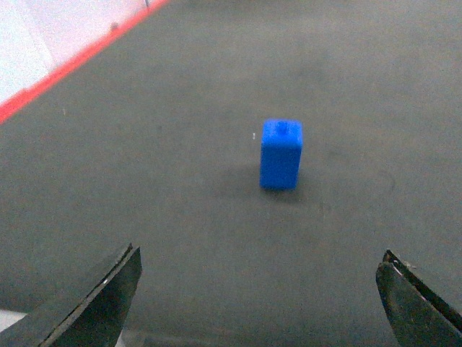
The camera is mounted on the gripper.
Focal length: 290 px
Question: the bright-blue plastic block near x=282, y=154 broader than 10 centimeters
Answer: no

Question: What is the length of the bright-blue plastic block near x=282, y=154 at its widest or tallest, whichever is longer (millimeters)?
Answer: 84 millimeters

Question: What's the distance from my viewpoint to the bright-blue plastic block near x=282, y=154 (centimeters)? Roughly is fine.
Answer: 32 centimeters

